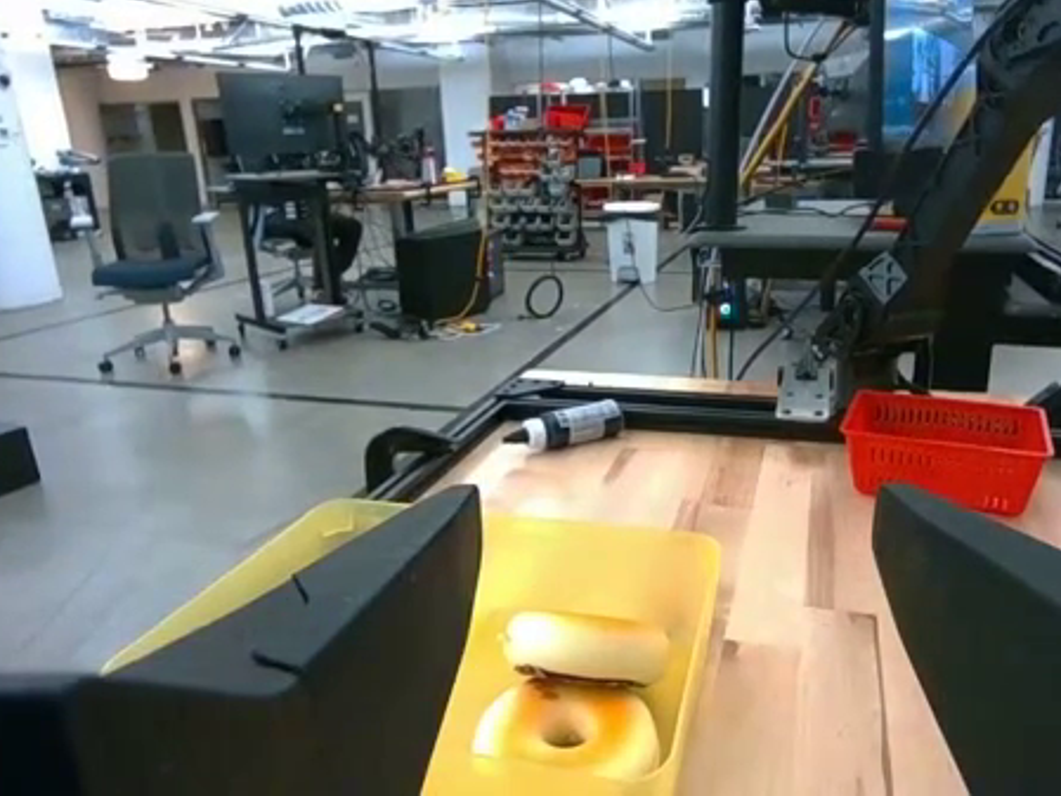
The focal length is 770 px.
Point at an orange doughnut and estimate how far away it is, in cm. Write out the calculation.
Position in the image: (577, 726)
Endpoints: (488, 711), (658, 740)
Apparent size = √((658 - 488)² + (740 - 711)²) = 172 px
Physical size ≈ 7.8 cm
Depth = focal length × physical size / apparent size = 770 × 7.8 / 172 = 34.9 cm
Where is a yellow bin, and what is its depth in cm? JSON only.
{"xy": [632, 572], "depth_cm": 45.2}
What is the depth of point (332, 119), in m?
4.439
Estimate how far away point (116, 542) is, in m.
2.309
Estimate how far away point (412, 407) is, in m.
3.395
